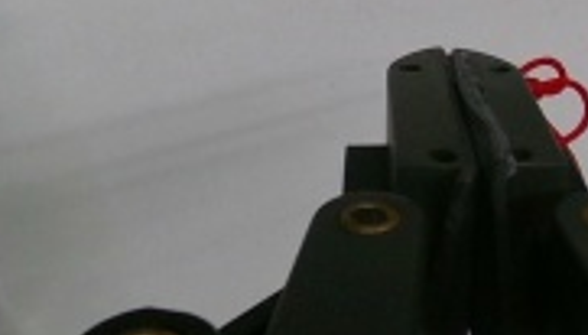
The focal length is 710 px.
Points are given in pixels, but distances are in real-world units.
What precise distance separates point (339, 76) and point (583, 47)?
0.099 metres

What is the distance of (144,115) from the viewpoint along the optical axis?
0.644 ft

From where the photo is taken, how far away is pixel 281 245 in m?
0.194

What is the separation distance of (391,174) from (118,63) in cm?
12.9

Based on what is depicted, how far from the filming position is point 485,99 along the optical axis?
96 millimetres

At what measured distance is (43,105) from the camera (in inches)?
7.50

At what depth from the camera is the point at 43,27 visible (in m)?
0.197

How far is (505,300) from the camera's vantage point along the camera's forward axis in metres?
0.082

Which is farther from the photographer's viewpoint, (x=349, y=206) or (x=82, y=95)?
(x=82, y=95)

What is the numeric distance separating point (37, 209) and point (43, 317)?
1.00 inches

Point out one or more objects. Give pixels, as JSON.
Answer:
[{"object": "small red wire clip", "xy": [557, 99]}]

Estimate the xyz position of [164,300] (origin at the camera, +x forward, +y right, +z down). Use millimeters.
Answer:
(183, -31, 32)

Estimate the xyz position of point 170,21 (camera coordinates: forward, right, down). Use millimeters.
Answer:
(207, -35, -42)

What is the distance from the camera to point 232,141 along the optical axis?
0.657 ft

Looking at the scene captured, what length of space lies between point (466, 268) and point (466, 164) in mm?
13

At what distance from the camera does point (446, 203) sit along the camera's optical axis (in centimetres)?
8.4

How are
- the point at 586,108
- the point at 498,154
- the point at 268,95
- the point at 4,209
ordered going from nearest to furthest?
the point at 498,154, the point at 4,209, the point at 268,95, the point at 586,108

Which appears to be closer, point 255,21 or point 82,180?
point 82,180
